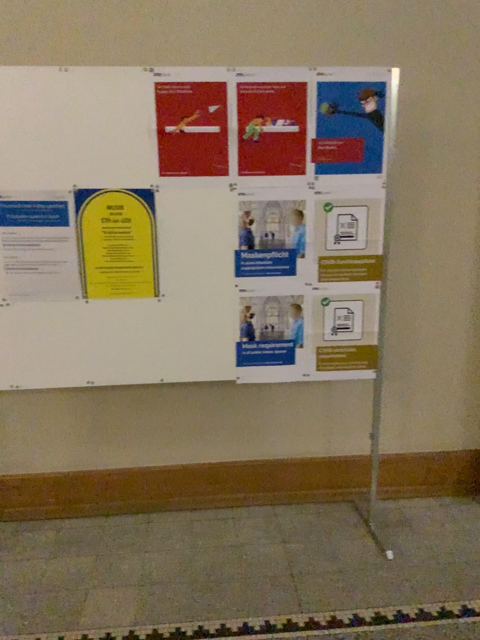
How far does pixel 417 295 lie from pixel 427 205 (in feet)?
1.35

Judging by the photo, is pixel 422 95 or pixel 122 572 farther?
pixel 422 95

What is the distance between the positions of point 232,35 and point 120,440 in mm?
1851

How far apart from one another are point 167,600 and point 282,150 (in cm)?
174

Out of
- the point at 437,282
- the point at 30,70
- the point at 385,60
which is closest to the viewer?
the point at 30,70

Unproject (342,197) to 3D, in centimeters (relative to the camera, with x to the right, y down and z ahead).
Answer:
(40, -45, 206)

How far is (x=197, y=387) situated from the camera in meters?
2.48

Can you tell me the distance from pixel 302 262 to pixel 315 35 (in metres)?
0.95

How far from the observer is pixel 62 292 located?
80.7 inches

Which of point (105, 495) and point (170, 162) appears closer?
point (170, 162)

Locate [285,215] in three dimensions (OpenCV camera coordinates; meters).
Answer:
(0.18, -0.38, 2.06)

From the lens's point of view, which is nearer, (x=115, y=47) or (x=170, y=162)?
(x=170, y=162)

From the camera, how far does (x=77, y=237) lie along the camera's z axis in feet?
6.59

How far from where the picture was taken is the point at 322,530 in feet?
7.80

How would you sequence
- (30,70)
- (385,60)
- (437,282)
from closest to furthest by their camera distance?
(30,70) < (385,60) < (437,282)

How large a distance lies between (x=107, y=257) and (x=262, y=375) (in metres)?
0.78

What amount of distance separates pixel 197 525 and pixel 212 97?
1.83 meters

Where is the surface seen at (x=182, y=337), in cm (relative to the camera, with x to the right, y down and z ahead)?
(-23, 10, 214)

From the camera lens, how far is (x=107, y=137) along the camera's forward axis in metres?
1.94

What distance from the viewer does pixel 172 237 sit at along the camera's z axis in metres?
2.04

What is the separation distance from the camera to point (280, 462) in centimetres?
259

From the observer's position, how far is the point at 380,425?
103 inches

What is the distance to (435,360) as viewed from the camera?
255 cm
